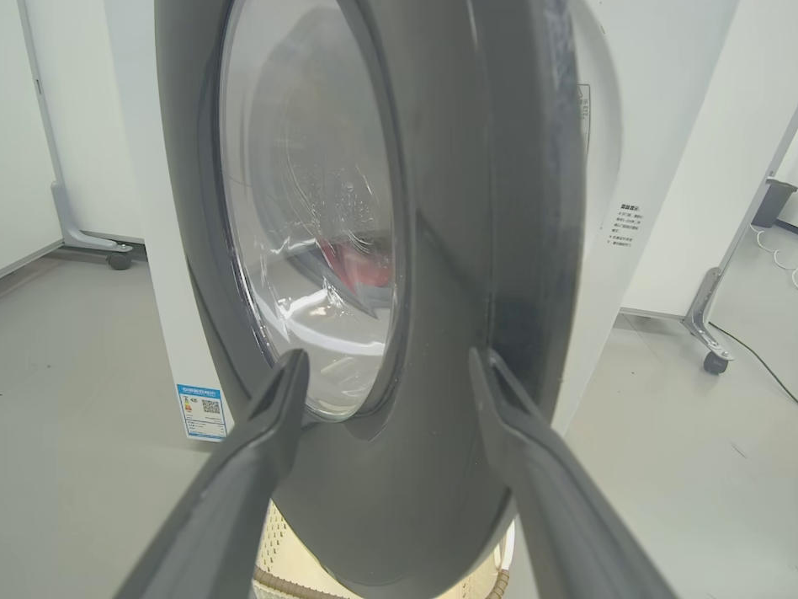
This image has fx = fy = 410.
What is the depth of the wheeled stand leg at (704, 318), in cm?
103.7
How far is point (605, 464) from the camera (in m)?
0.684
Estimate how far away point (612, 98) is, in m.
0.370
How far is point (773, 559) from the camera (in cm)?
55.2
